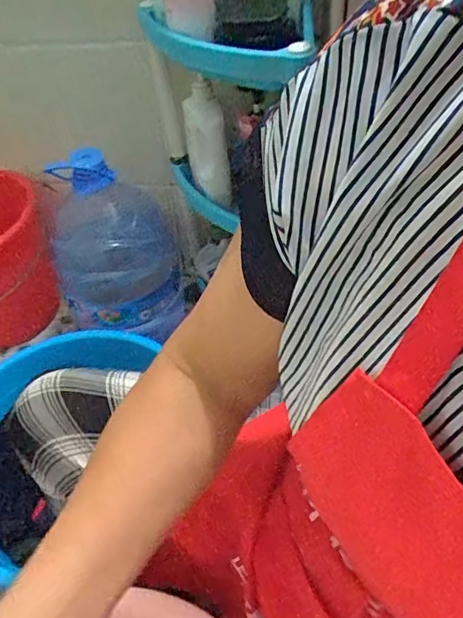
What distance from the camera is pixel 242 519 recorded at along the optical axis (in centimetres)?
44.3

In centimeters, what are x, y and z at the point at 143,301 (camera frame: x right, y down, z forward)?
(-17.8, -1.4, 99.9)

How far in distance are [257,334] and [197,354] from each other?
0.161ft

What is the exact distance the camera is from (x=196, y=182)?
3.117 ft

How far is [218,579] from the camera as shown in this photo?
501 mm

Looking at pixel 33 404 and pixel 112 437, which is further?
pixel 33 404

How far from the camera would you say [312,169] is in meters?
0.23

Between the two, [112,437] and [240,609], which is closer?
[112,437]

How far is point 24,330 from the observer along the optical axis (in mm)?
1179

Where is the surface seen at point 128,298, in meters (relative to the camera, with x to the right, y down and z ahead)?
(-0.211, -0.022, 1.013)

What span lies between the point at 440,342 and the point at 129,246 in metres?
0.80

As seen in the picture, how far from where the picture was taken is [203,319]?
0.35 m

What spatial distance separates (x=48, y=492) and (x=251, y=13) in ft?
2.28

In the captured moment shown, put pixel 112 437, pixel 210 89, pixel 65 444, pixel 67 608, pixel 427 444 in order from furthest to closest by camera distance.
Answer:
1. pixel 210 89
2. pixel 65 444
3. pixel 112 437
4. pixel 67 608
5. pixel 427 444

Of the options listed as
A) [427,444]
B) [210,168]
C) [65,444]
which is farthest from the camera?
[210,168]

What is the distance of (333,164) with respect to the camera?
229 millimetres

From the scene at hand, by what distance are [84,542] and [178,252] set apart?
779mm

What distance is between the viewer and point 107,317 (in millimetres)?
966

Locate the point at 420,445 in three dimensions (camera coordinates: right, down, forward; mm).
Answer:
(87, 63, 227)

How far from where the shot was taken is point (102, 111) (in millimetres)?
779

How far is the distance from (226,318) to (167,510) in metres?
0.13

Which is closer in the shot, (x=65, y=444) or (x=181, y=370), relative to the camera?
(x=181, y=370)

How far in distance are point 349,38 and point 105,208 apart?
74.0 cm
